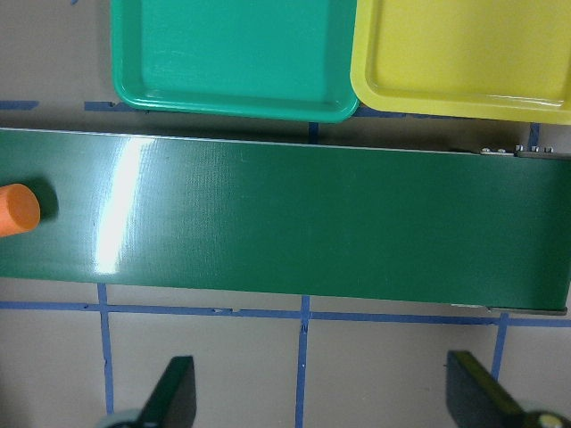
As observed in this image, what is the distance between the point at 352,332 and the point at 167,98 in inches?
13.40

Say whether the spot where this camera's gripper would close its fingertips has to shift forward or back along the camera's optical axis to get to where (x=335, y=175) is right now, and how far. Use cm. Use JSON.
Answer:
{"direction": "forward", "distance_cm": 23.1}

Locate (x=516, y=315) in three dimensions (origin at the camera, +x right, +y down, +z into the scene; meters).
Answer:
(0.272, 0.120, 0.493)

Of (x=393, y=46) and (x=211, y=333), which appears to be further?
(x=211, y=333)

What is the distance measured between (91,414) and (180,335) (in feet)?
0.565

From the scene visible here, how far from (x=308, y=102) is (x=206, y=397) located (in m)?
0.385

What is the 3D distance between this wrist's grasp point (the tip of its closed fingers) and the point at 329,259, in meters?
0.250

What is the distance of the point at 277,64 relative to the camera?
433 mm

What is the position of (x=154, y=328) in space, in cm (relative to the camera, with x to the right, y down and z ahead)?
(-16.3, 14.1, 51.0)

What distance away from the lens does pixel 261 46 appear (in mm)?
429

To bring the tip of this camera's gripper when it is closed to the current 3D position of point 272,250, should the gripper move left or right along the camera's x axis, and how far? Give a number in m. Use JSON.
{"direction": "left", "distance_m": 0.026}

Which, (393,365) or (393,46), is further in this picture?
(393,365)

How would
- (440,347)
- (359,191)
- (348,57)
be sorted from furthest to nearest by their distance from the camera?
(440,347)
(348,57)
(359,191)

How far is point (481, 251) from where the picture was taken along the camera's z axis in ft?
1.320

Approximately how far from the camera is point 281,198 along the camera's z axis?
1.305 ft

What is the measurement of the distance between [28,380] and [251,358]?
0.957ft

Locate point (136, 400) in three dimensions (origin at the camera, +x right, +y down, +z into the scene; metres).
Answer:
(-0.194, 0.241, 0.535)

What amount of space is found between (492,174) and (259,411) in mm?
398

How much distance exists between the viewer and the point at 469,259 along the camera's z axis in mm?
404

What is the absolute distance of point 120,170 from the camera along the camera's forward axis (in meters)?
0.396

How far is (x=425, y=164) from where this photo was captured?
1.270ft

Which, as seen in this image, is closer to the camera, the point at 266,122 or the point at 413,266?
the point at 413,266

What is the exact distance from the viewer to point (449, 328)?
0.498 meters

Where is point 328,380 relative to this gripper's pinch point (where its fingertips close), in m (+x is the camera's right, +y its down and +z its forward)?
(0.040, 0.151, 0.359)

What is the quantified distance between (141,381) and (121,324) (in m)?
0.082

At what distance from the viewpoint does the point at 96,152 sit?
393mm

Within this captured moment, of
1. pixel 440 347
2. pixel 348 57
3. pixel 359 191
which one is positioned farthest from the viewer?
pixel 440 347
